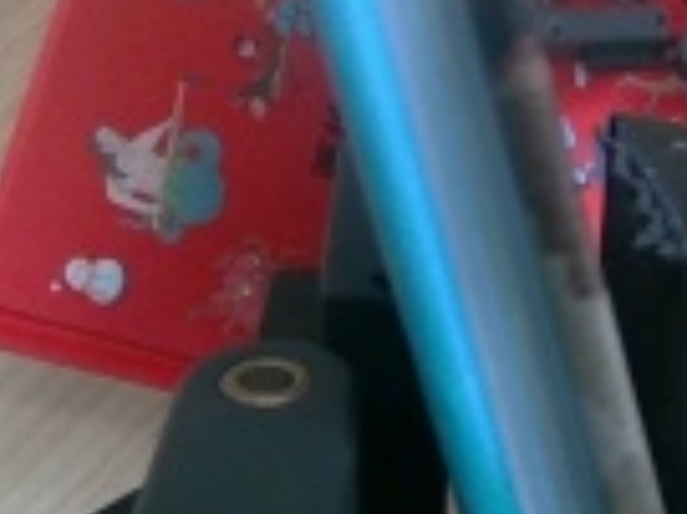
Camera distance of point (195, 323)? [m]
0.264 m, roughly.
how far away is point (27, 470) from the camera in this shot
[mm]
258 mm or so.
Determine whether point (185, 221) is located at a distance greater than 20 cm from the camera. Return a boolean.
True
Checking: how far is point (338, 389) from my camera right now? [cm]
Around 7.3 cm.
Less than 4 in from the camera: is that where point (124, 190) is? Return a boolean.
False
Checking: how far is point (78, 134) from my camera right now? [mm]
Close to 252 mm.
